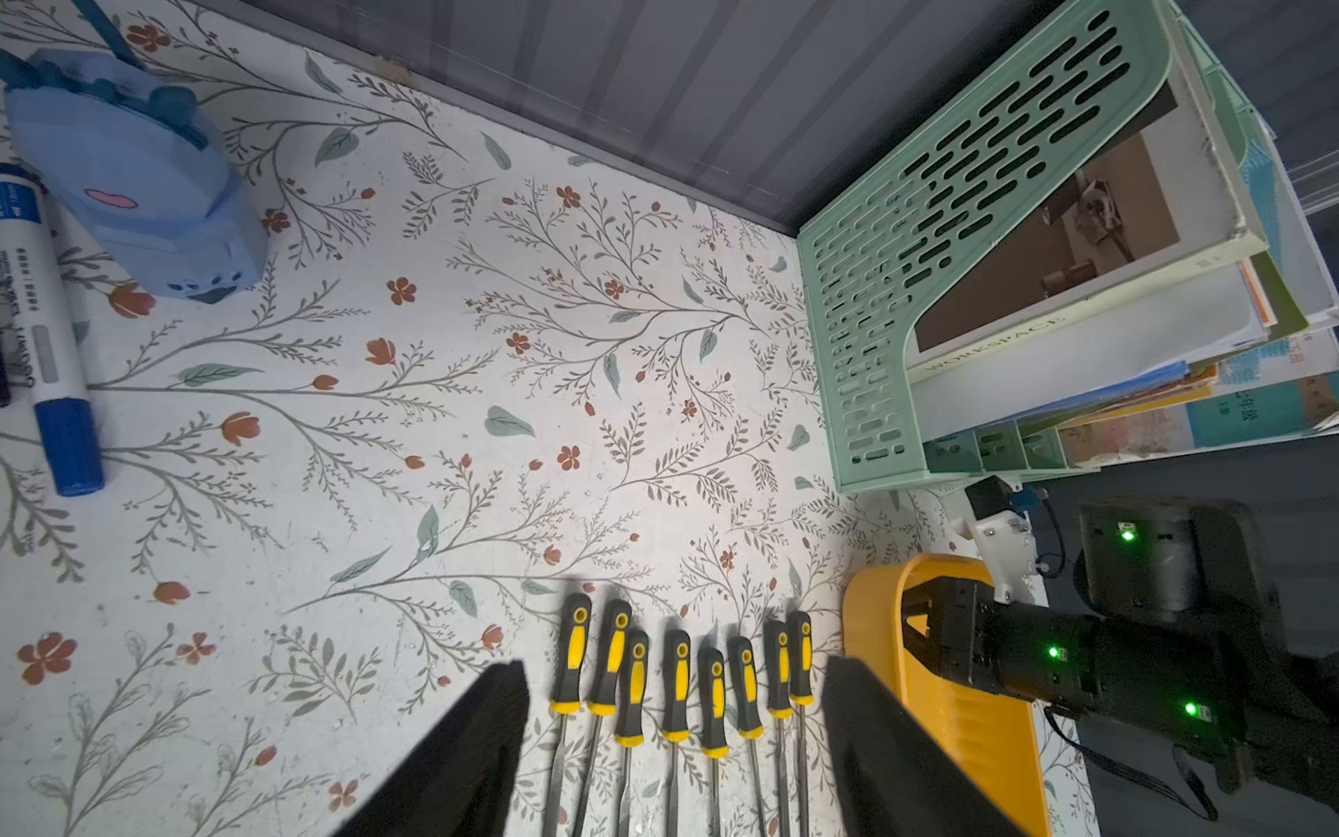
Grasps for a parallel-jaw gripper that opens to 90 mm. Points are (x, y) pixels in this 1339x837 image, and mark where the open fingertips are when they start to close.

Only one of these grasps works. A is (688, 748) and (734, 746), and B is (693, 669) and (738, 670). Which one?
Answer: A

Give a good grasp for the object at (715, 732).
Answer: [[709, 635], [713, 769]]

